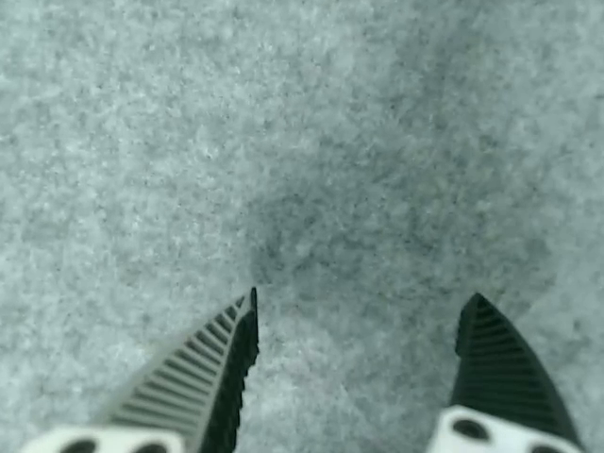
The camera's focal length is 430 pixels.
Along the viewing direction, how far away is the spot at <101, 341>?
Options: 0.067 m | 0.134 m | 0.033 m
0.134 m

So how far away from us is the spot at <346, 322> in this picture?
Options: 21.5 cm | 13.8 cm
13.8 cm

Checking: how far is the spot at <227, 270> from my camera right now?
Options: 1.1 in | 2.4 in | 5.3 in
5.3 in

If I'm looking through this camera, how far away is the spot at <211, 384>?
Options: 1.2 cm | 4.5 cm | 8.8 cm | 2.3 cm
8.8 cm

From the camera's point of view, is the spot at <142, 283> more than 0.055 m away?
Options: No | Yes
Yes

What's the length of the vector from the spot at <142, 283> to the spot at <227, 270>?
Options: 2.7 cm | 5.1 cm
2.7 cm

